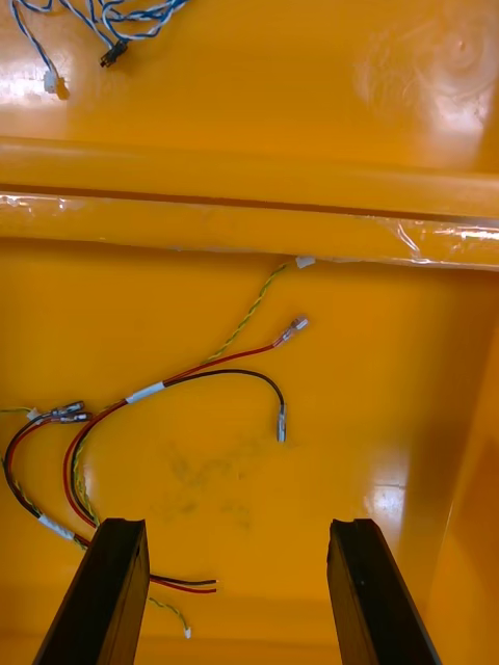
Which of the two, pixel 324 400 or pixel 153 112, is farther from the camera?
pixel 324 400

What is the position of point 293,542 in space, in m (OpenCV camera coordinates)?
(0.034, 0.133, 0.258)

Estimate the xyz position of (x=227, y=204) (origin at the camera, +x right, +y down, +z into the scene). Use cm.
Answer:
(-0.5, -4.4, 14.1)

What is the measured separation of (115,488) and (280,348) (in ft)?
0.429

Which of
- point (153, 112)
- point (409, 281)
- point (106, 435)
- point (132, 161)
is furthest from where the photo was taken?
point (106, 435)

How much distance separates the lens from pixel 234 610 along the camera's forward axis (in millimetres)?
273

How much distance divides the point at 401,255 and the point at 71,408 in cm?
18.5

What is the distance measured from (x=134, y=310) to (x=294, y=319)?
0.276ft

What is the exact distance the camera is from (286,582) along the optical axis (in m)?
0.266

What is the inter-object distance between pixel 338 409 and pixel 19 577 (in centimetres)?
23.2

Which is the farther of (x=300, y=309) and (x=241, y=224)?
(x=300, y=309)

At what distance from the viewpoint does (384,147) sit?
195 millimetres

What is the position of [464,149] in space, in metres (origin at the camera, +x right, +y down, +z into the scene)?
(0.107, -0.088, 0.195)

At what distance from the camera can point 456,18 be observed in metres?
0.180

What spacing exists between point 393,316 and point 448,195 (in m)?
0.087

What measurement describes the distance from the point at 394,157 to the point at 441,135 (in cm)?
2.4

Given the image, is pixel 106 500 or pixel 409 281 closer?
pixel 409 281

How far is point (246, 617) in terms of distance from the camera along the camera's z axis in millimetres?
275

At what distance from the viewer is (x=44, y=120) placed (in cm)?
18.9

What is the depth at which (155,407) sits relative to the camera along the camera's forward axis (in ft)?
0.756

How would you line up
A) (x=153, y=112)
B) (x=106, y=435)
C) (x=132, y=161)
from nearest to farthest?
(x=132, y=161) < (x=153, y=112) < (x=106, y=435)

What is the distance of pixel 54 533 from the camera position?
0.254 m

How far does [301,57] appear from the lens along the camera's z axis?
0.602ft
